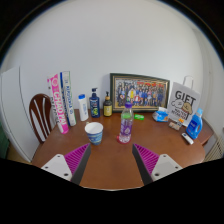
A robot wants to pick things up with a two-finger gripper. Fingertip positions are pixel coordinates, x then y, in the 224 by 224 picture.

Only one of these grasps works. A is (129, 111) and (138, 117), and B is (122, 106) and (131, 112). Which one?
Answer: B

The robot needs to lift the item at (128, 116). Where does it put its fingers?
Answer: [[121, 107], [134, 111]]

